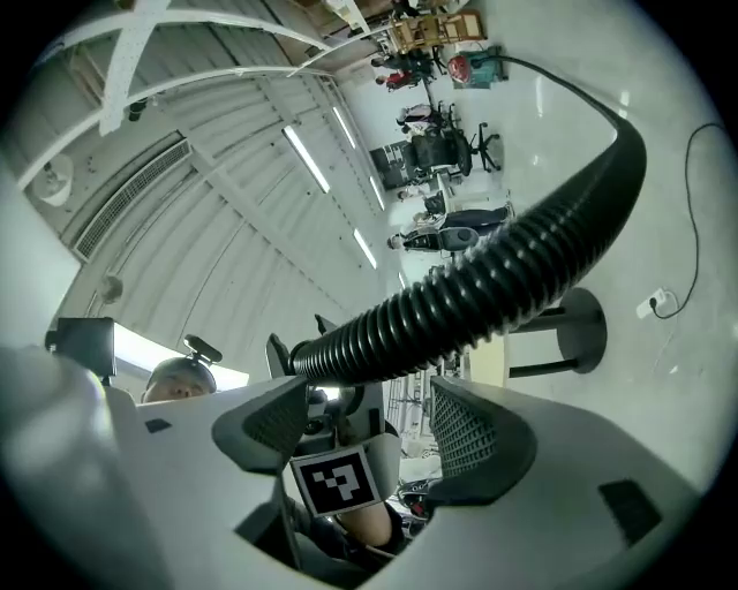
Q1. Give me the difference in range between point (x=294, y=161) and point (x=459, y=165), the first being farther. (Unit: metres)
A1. ~0.66 meters

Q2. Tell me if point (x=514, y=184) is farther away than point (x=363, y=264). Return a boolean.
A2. False

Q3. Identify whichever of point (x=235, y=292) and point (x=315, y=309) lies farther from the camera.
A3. Point (x=315, y=309)

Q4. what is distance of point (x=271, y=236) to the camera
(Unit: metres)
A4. ~2.04 meters

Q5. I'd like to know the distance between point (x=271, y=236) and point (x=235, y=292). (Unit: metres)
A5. ~0.83 meters

